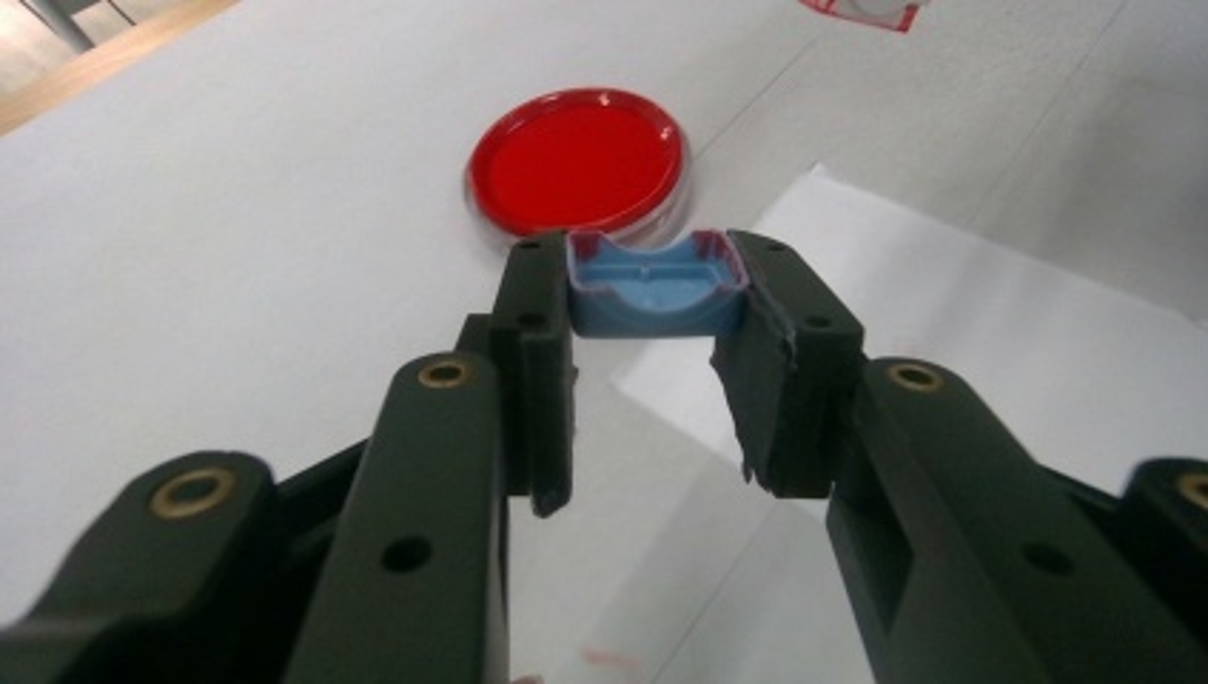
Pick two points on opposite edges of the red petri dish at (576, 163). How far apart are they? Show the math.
True size ≈ 7.4 cm
Opposite edges: (471, 162), (682, 162)
Size in pixels = 682 − 471 = 211 px
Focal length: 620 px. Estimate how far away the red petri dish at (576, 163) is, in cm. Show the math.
Depth = focal length × true size / size in pixels = 620 × 7.4 / 211 = 21.7 cm
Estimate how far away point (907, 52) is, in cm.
24.6
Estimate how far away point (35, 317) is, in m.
0.22
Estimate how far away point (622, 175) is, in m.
0.21
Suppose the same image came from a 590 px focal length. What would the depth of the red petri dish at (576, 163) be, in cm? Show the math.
Depth = focal length × true size / size in pixels = 590 × 7.4 / 211 = 20.7 cm
